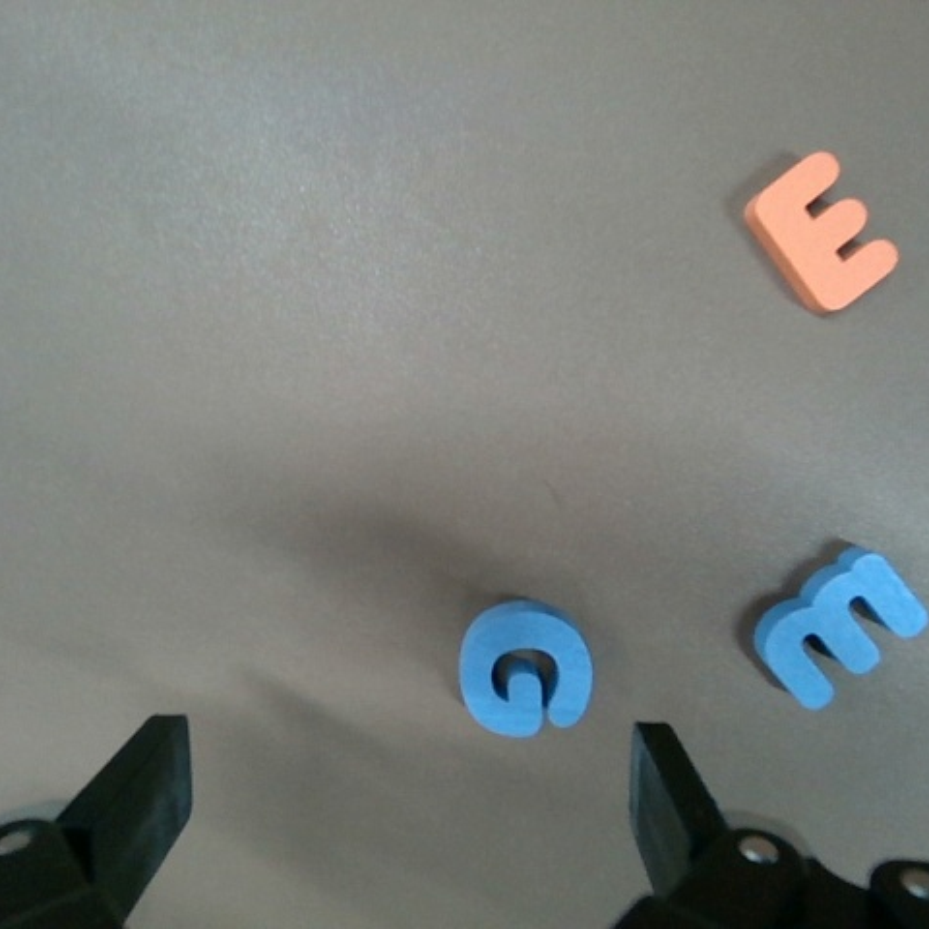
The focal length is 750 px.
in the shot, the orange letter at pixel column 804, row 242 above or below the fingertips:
above
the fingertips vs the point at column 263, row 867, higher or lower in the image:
higher
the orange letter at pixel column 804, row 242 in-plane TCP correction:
3.4 in to the right; 4.4 in up
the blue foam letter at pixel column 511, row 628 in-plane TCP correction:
0.9 in to the right; 1.0 in up
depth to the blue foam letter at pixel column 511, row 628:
7.0 in
